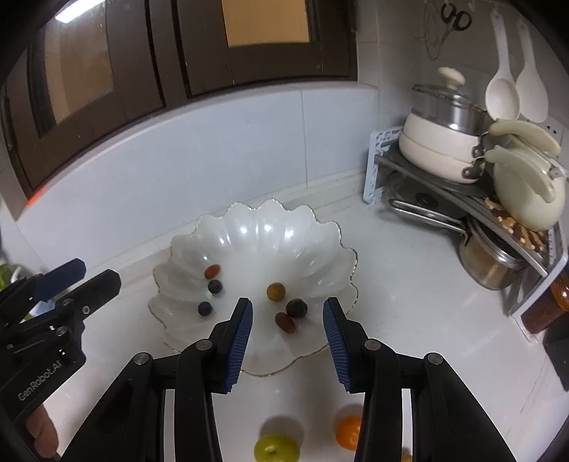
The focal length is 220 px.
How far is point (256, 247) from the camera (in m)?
0.38
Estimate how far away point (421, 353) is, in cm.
22.9
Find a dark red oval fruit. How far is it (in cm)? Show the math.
Position in the image: (285, 322)
Edge pixels: (276, 313), (294, 332)
Span in pixels = sqrt((294 - 276)**2 + (332 - 313)**2) = 26 px
Actual span ~ 3.3 cm
Distance = focal length * actual span / span in pixels = 220 * 3.3 / 26 = 27.9 cm
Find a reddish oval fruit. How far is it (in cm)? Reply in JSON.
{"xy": [212, 271], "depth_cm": 33.7}
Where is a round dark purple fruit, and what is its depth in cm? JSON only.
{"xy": [296, 307], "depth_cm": 27.0}
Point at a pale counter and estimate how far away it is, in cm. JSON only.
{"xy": [409, 284], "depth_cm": 30.8}
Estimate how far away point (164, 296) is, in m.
0.27
